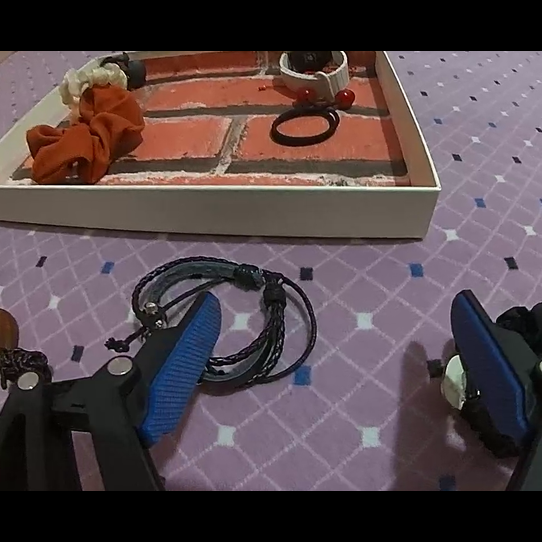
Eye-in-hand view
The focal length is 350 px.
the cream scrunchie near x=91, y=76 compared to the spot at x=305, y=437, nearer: spot at x=305, y=437
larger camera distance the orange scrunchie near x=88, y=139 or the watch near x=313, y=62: watch
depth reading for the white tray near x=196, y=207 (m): 0.169
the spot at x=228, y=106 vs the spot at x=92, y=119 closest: spot at x=92, y=119
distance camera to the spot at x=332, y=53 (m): 0.277
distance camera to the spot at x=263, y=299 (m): 0.160
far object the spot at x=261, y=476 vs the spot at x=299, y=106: spot at x=299, y=106
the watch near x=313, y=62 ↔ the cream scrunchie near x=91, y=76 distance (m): 0.202
